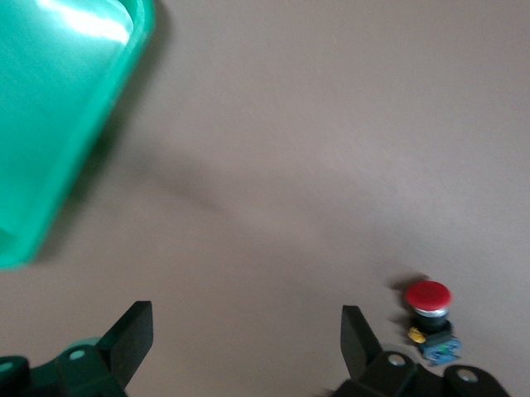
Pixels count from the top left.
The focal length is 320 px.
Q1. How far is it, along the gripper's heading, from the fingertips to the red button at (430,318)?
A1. about 12.6 centimetres

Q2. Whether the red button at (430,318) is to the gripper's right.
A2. yes

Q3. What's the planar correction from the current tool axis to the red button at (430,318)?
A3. right by 16.1 centimetres, down by 5.7 centimetres

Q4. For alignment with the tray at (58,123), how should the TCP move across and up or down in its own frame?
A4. left by 15.8 centimetres, up by 11.7 centimetres

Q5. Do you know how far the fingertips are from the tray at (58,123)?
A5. about 22.1 centimetres

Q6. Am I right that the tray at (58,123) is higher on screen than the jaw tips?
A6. yes

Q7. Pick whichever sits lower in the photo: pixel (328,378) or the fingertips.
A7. pixel (328,378)

